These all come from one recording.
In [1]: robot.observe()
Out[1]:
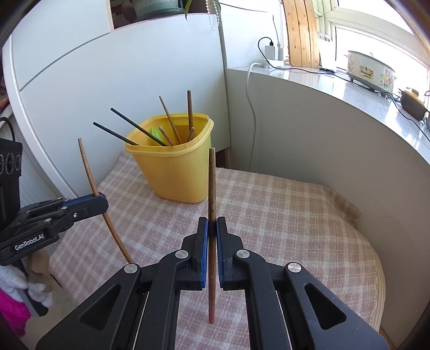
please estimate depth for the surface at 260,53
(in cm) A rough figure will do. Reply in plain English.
The depth is 45 cm.
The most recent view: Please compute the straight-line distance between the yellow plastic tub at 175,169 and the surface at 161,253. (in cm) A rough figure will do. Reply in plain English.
About 14 cm.
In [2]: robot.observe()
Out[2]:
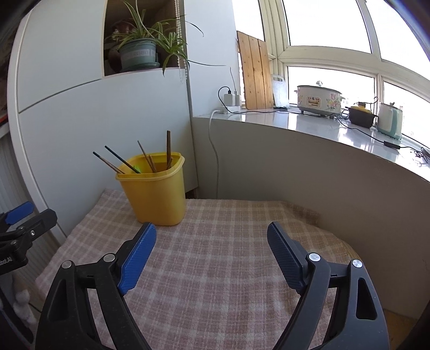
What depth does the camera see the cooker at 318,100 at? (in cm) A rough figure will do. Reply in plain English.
Its depth is about 60 cm.
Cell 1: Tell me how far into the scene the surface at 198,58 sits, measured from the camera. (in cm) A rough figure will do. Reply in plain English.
Roughly 39 cm from the viewpoint.
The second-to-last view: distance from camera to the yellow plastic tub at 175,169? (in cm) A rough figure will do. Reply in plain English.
Its depth is about 25 cm.
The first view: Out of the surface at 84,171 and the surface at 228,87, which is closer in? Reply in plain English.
It's the surface at 84,171.
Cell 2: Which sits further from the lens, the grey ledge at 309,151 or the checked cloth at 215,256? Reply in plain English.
The farther one is the grey ledge.
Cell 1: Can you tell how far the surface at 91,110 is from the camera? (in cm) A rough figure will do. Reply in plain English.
I'd estimate 33 cm.
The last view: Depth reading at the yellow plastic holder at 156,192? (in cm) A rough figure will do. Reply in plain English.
Maybe 31 cm.
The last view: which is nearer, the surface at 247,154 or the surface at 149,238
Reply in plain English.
The surface at 149,238 is closer.
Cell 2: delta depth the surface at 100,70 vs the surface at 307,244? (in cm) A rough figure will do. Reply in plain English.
About 6 cm further away.
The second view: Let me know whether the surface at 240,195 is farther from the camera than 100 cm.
nope
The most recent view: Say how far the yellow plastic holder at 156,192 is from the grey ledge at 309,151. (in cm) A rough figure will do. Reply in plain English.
They're about 34 cm apart.
